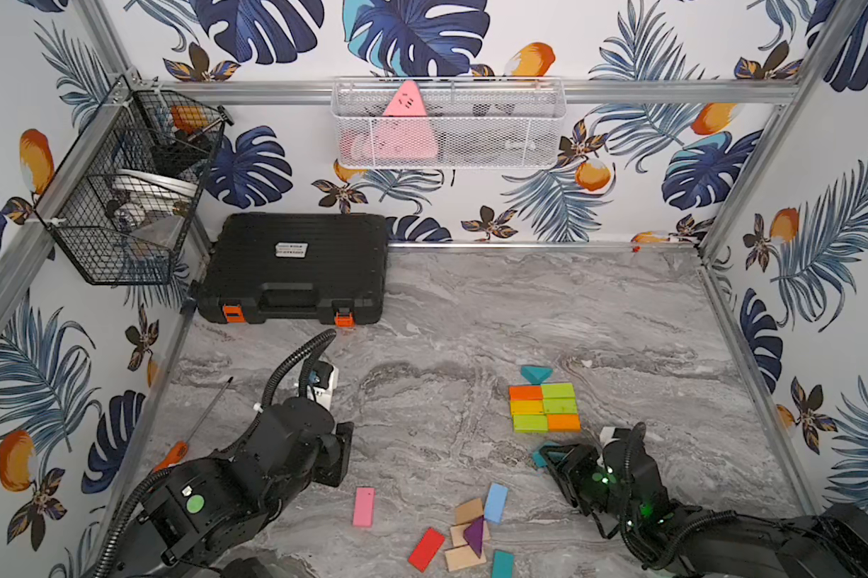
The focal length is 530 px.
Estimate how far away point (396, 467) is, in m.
0.915
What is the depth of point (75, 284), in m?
0.793
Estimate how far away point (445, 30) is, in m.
0.884
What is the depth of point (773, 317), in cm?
104.5
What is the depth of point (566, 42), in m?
0.900
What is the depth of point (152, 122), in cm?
98.6
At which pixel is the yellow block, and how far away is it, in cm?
(519, 407), 97.2 cm
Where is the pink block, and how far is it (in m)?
(364, 511), 0.857 m
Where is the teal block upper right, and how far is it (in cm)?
(534, 375), 99.7 cm
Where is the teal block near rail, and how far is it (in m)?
(501, 576), 0.801 m
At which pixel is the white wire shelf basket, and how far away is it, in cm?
(388, 122), 93.2 cm
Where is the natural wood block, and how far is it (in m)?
(459, 557), 0.811 m
